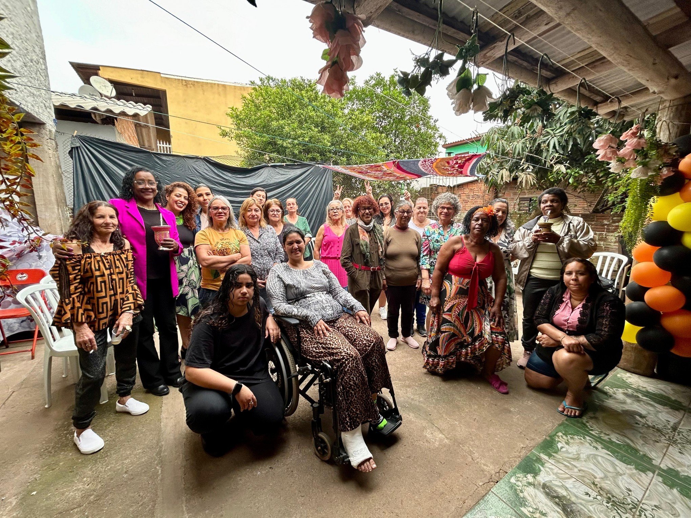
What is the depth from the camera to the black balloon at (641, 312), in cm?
226.2
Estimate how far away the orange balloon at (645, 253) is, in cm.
239.1
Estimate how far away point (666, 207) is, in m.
2.213
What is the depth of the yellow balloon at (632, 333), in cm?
261.7
